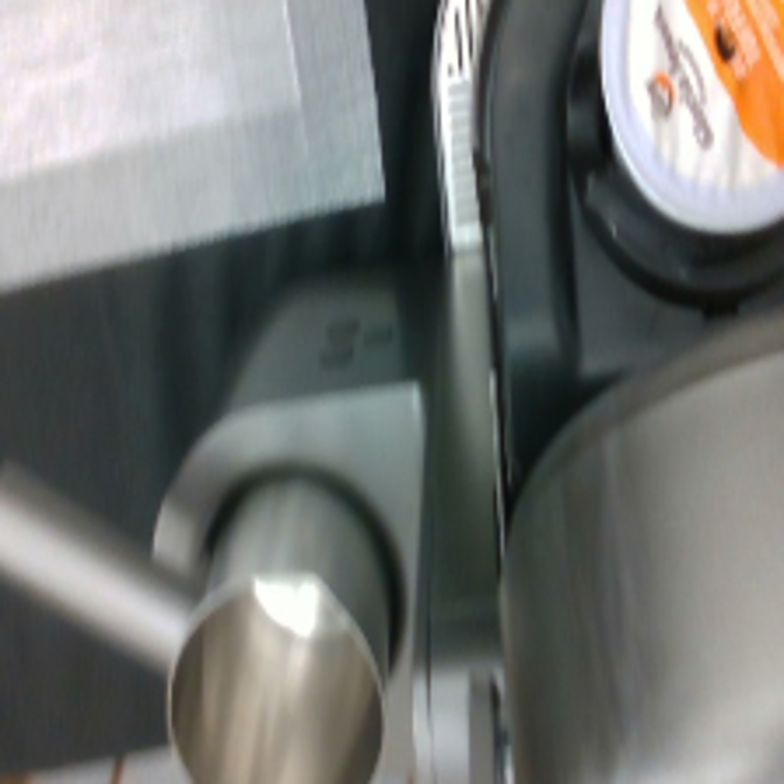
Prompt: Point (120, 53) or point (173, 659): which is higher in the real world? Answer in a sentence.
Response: The one that's higher is point (173, 659).

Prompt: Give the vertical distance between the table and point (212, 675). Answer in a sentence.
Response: Relative to the table, the height of point (212, 675) is 5.8 in.

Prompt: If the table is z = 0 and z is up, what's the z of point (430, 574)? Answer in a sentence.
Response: Point (430, 574) is 9.1 in above the table.

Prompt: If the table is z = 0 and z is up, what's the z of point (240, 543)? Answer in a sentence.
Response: Relative to the table, the height of point (240, 543) is 6.3 in.

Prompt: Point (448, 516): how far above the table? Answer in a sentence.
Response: Relative to the table, the height of point (448, 516) is 8.2 in.

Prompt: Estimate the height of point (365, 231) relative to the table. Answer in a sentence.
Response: Relative to the table, the height of point (365, 231) is 0.0 in.

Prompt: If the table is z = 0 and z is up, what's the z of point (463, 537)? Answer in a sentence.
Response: Point (463, 537) is 8.6 in above the table.

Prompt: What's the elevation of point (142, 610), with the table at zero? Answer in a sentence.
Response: Relative to the table, the height of point (142, 610) is 7.1 in.

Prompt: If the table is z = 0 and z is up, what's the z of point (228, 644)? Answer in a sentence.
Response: Measured up from the table, point (228, 644) is at 5.2 in.

